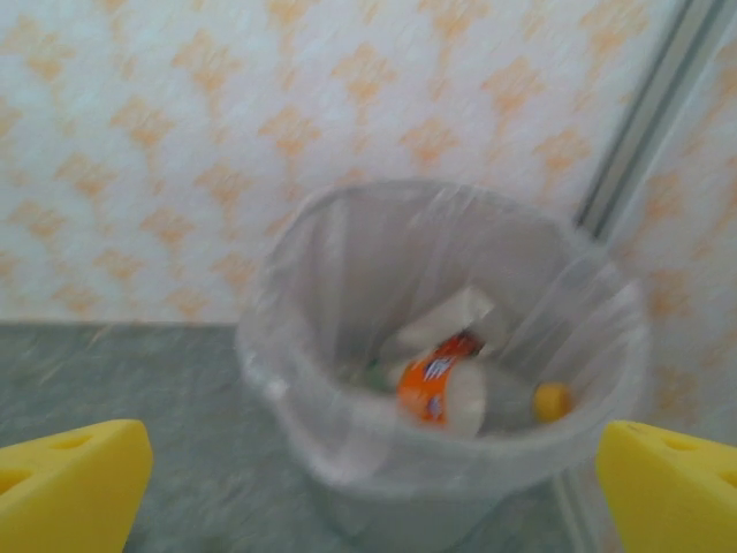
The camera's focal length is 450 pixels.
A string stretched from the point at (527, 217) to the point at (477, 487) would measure 23.8 centimetres.
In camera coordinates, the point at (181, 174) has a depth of 47.5 centimetres.
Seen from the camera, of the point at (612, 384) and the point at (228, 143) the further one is the point at (228, 143).
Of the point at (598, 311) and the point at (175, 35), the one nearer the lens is the point at (598, 311).
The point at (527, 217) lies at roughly 39.7 centimetres from the camera.
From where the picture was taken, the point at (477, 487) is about 24.8 centimetres away.
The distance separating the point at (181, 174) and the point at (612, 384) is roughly 43.9 centimetres.
